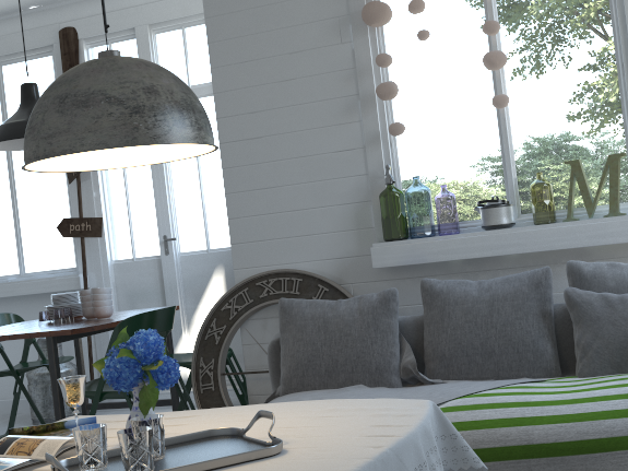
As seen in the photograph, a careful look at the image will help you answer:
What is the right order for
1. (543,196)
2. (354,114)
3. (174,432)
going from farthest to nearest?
(543,196), (354,114), (174,432)

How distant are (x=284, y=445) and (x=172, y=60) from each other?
6.12 meters

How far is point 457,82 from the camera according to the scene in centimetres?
531

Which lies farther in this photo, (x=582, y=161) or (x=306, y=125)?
(x=306, y=125)

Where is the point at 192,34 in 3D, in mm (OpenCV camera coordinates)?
(-1042, -1727, 8281)

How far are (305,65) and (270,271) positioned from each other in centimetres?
118

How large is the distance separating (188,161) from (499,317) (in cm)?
428

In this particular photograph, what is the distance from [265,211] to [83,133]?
9.71 feet

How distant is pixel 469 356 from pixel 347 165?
135 centimetres

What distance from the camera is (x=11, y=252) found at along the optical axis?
8.87m

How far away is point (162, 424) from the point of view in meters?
2.65

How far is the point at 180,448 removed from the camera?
109 inches

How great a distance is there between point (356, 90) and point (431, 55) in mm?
444

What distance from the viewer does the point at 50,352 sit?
18.2 ft

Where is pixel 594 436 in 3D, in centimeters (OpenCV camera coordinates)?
(105, 75, 372)

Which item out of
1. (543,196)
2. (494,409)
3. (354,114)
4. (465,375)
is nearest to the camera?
(494,409)

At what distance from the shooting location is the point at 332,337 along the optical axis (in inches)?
189

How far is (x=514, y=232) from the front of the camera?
5.02 m

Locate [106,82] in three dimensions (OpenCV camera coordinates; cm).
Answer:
(-58, -43, 269)

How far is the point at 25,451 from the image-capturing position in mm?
2871

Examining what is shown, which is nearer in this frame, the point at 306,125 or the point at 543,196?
the point at 306,125

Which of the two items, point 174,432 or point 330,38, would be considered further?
point 330,38

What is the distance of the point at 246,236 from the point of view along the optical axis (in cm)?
562
